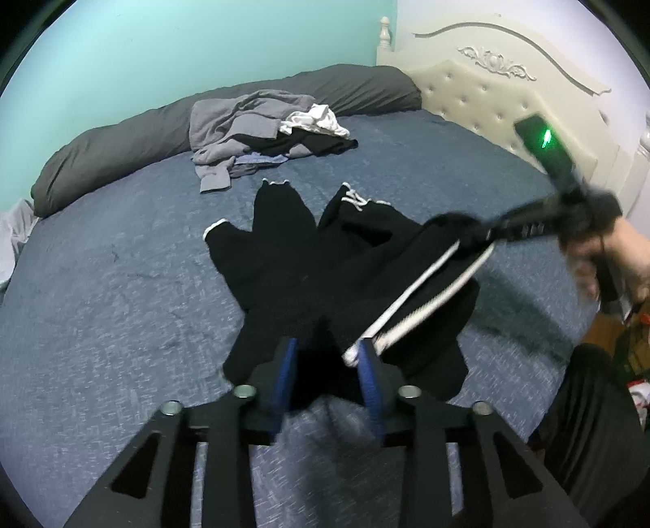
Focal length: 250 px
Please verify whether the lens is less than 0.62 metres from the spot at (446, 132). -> no
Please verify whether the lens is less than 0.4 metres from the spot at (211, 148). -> no
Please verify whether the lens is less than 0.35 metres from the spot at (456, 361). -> yes
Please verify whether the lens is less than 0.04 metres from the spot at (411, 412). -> no
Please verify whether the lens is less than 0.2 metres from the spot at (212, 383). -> no
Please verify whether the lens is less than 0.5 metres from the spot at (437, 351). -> yes
